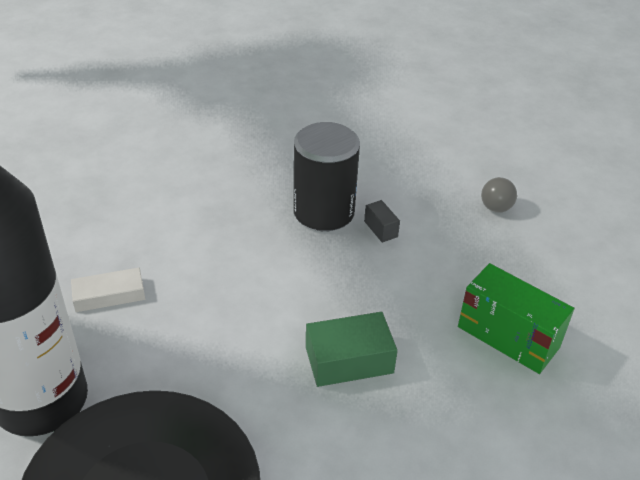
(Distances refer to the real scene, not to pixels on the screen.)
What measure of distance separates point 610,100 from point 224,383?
0.73m

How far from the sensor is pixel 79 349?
801 millimetres

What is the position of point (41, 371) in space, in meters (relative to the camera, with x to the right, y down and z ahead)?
(-0.236, 0.112, 0.676)

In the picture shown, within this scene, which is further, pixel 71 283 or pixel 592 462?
pixel 71 283

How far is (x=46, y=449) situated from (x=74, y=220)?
1.069 feet

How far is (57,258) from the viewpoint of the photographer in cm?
89.4

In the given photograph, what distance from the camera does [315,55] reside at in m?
1.24

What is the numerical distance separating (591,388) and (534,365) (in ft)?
0.19

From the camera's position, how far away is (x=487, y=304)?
2.587 ft

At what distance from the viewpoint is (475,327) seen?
32.21 inches

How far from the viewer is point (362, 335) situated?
30.55 inches

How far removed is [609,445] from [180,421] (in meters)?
0.40

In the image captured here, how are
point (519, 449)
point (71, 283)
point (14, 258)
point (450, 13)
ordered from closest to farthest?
point (14, 258), point (519, 449), point (71, 283), point (450, 13)

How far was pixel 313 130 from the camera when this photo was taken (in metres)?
0.90

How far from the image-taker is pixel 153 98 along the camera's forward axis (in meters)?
1.13

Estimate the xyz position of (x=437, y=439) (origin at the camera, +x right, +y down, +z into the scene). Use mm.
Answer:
(109, 184, 736)

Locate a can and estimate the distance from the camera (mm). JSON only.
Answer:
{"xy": [325, 175], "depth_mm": 877}

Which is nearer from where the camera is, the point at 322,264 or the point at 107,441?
the point at 107,441
